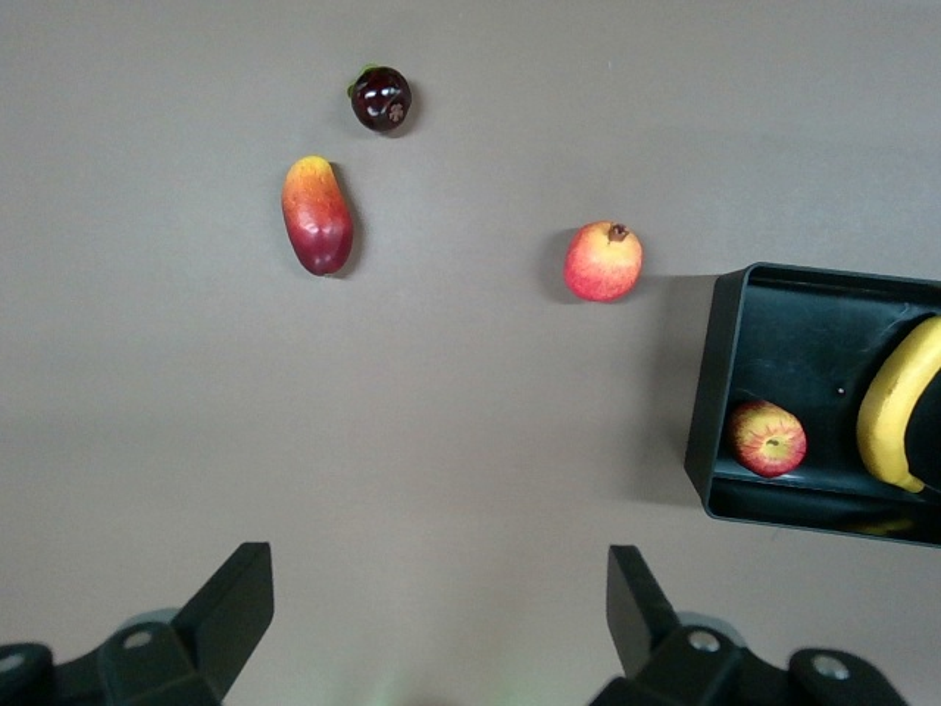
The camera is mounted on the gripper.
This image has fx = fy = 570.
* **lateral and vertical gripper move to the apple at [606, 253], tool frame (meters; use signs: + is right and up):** 0.13, 0.13
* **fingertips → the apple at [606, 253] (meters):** 0.43
